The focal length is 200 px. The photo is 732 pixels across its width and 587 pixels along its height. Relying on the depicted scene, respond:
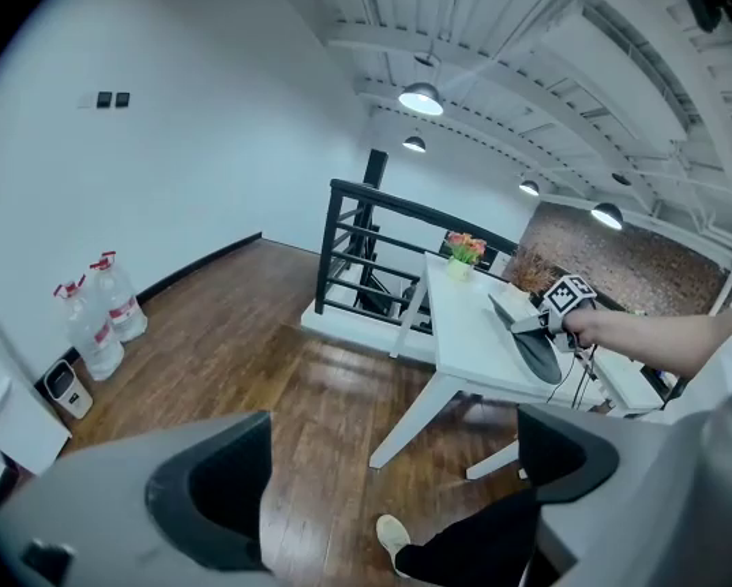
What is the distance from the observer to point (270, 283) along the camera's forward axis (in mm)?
1970

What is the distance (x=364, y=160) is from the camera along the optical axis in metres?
5.265

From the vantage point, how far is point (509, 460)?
0.598 metres

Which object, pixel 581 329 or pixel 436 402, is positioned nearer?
pixel 581 329

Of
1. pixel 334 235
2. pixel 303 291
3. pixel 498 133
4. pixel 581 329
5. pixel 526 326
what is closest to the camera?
pixel 581 329

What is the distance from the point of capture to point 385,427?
99.9 cm

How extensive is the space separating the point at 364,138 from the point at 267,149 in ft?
12.828

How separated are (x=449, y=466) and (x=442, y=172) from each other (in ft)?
20.323

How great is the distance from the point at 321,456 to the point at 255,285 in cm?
159.1

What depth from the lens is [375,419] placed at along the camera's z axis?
3.392 feet

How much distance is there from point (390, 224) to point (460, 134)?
124.47 inches

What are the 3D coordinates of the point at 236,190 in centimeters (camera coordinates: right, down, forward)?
(-143.9, -114.7, 202.7)

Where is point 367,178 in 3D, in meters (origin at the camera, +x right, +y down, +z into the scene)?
(-0.006, -1.219, 2.056)

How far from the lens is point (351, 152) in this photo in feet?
15.658

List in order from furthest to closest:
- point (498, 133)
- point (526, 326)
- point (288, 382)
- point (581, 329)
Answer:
1. point (498, 133)
2. point (288, 382)
3. point (526, 326)
4. point (581, 329)

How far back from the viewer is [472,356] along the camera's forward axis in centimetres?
43.3

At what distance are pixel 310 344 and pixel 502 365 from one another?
1262 mm

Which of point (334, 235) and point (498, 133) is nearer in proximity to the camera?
point (334, 235)

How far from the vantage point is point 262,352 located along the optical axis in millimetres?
1264

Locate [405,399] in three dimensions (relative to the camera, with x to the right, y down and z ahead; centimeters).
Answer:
(24.3, 67.6, 119.1)

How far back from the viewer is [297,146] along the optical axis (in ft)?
8.968

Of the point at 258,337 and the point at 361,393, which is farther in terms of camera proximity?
the point at 258,337

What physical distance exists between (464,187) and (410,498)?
6393mm
